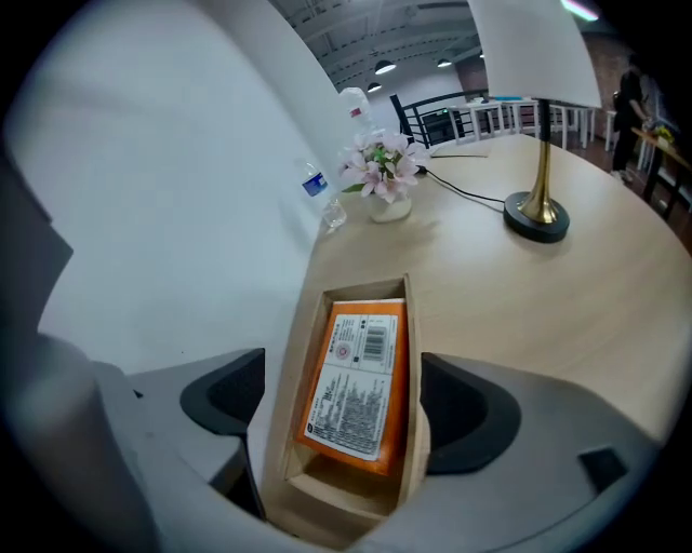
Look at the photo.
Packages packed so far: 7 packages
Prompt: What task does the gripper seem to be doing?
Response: It seems to be putting an orange package into an open box or taking it out.

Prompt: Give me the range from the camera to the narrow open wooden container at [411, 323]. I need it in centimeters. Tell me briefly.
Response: 13.0 cm or so.

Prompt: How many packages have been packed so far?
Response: 7 packages have been packed so far.

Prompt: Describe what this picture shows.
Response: A gripper is open around a narrow box holding an orange package on a light wooden table, with a vase of pink flowers, a plastic bottle and a lamp further back.

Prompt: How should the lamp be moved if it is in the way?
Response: Hold its stem and keep it upright.

